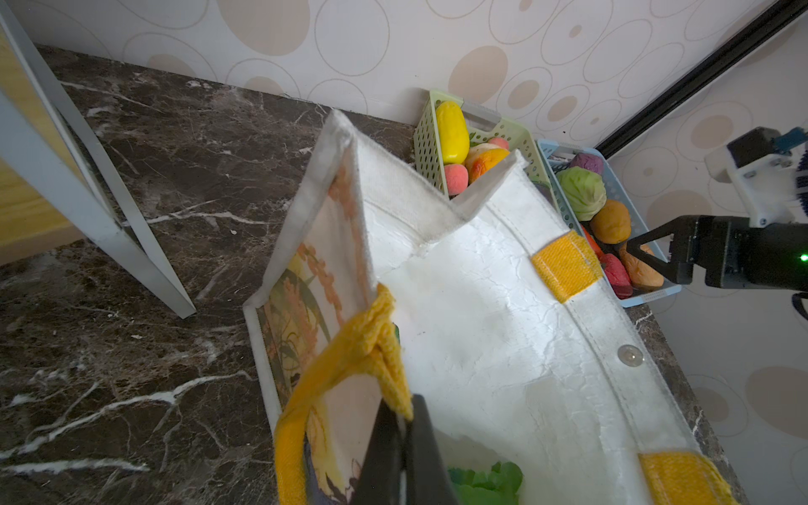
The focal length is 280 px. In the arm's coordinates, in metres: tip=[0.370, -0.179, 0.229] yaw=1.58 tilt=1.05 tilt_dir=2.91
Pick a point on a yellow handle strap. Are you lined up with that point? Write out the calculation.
Yellow handle strap: at (365, 346)
Spot straight below the gripper: (308, 426)
Gap right in the picture ~ -0.018 m, after correcting for the viewing angle (in raw pixels, the point is right of the landing spot)
Gap up in the picture ~ 0.015 m
Picture right, in the arm's axes = (cos(yaw), sin(yaw)) = (cos(1.58), sin(1.58)) = (-0.009, 1.000)
Picture up, in the arm's axes = (-sin(yaw), cos(yaw)) = (-1.000, -0.009)
Move = gap right * picture right + gap up * picture up = -0.018 * (-0.009, 1.000) + 0.015 * (-1.000, -0.009) = (-0.015, -0.018) m
Goal = tip + move = (0.370, -0.179) + (-0.015, -0.018) = (0.355, -0.197) m
Distance to move = sqrt((-0.015)**2 + (-0.018)**2) = 0.023 m
Lined up (within 0.02 m)? 0.023 >= 0.02, so no
